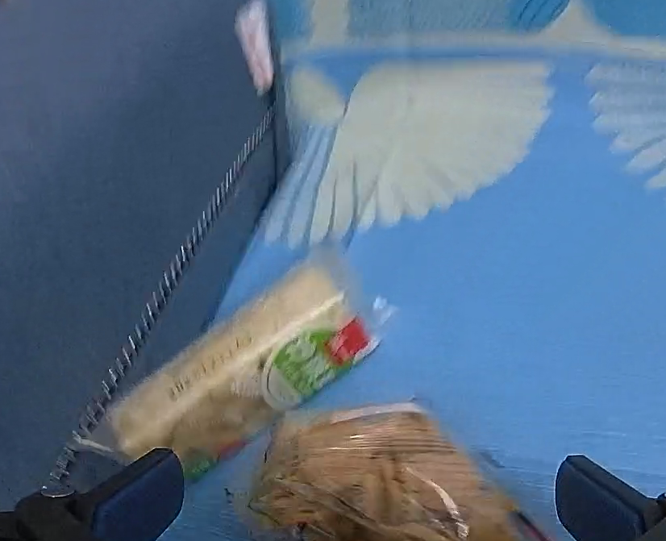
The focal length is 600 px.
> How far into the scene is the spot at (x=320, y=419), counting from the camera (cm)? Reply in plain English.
The distance between the lens and the spot at (x=320, y=419) is 18.0 centimeters.
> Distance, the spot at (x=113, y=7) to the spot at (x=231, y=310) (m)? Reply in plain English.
Between the spot at (x=113, y=7) and the spot at (x=231, y=310), the distance is 0.166 meters.
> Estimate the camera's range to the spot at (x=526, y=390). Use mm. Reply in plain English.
The spot at (x=526, y=390) sits 223 millimeters from the camera.
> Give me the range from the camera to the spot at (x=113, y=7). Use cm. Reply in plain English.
From the viewpoint of this photo, the spot at (x=113, y=7) is 26.4 centimeters away.
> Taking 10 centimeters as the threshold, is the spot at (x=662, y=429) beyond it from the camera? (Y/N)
Y.
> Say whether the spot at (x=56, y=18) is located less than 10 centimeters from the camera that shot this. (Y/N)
N.
